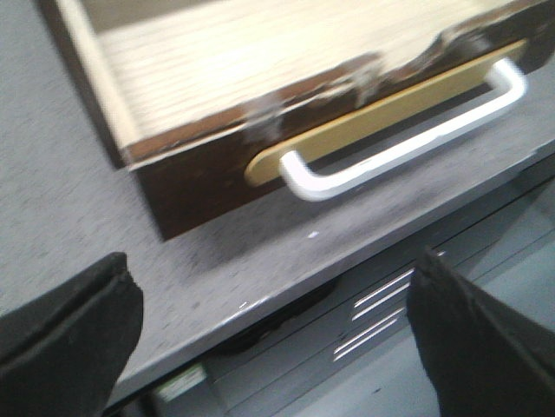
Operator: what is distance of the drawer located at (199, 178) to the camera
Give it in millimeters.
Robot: 212
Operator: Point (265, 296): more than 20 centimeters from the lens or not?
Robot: Yep.
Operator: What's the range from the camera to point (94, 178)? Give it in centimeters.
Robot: 40.2
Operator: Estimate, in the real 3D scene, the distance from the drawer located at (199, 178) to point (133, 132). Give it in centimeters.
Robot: 3.8
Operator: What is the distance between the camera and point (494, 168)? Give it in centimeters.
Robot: 40.5
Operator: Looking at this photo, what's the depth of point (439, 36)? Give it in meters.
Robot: 0.236
